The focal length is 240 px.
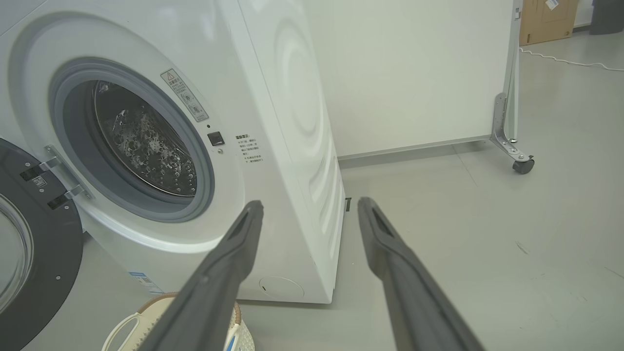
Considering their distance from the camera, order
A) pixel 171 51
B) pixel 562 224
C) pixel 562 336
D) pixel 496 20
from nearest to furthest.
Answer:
pixel 171 51, pixel 562 336, pixel 562 224, pixel 496 20

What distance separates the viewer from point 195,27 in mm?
276

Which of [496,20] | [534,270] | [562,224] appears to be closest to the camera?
[534,270]

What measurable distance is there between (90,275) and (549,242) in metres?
1.51

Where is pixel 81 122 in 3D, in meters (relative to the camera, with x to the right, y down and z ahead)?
(-0.441, -0.100, 0.453)

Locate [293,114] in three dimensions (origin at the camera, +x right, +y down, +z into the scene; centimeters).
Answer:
(-3.0, -10.6, 43.1)

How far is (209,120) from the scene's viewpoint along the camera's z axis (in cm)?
35.9

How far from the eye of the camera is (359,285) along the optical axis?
605mm

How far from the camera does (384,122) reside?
0.94 meters

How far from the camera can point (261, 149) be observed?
0.35 metres

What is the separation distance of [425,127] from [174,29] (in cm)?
88.4

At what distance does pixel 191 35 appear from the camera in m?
0.28

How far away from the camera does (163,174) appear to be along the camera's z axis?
54.9 cm

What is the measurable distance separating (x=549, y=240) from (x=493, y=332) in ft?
0.97

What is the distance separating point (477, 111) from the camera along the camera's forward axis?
86.7cm

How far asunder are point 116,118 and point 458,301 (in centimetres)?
84.4

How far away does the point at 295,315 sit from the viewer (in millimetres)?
580

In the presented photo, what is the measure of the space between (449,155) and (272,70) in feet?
2.89

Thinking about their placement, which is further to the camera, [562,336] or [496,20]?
[496,20]

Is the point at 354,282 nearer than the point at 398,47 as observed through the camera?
Yes

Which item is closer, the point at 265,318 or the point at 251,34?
the point at 251,34

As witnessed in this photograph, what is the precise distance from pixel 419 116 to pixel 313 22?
0.50m

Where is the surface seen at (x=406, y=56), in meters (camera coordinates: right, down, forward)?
(0.324, -0.395, 0.807)
